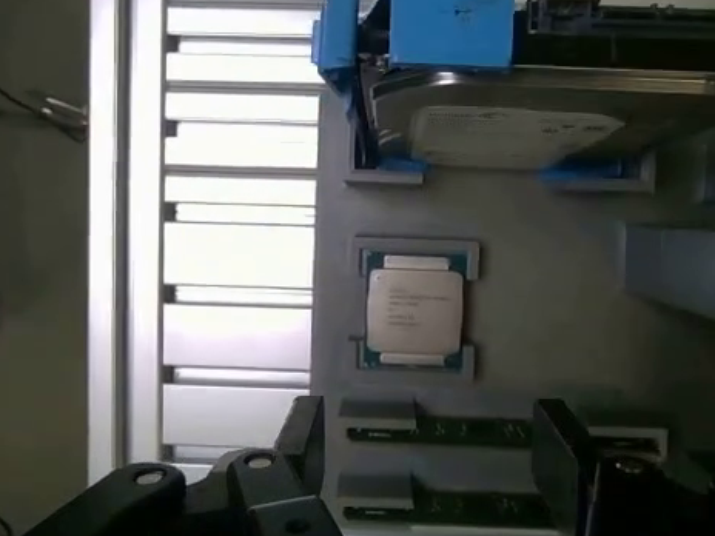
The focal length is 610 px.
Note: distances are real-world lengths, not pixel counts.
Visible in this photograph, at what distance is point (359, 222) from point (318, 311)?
46 millimetres

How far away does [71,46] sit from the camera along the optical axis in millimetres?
1088

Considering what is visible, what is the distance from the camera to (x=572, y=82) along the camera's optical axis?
13.2cm

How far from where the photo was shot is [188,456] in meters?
0.306

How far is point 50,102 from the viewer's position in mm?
1091

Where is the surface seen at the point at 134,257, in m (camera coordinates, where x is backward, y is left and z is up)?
(-0.297, 0.108, 0.005)

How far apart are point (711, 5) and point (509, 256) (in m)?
0.151

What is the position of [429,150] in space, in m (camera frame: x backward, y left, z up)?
(-0.232, -0.028, 0.045)

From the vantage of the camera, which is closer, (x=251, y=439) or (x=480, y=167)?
(x=480, y=167)

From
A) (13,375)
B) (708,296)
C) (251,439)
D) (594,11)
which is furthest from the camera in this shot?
(13,375)

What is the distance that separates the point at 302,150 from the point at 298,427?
0.185 meters

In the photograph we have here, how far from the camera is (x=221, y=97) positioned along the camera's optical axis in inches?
11.33

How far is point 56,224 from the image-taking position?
1143 millimetres

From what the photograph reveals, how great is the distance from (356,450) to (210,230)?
125 mm

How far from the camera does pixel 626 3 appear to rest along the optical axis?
27.2 cm

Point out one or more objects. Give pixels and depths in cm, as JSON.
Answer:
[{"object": "cpu", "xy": [416, 305], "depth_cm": 27.1}, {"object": "hard drive", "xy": [566, 122], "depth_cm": 17.0}]

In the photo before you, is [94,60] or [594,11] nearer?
[594,11]

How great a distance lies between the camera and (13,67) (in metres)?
1.100
